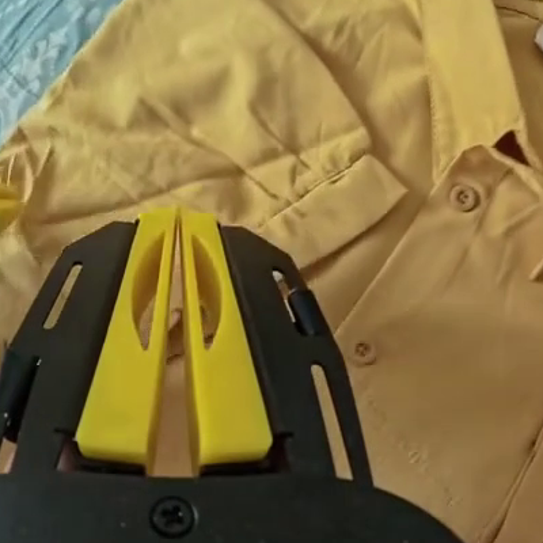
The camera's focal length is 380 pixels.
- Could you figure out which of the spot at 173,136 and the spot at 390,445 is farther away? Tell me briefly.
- Probably the spot at 173,136.
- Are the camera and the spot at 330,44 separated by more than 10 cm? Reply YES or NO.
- YES
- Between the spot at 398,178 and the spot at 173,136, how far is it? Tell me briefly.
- Somewhere around 15.4 cm.
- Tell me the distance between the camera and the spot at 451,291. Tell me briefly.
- It's about 21.1 cm away.
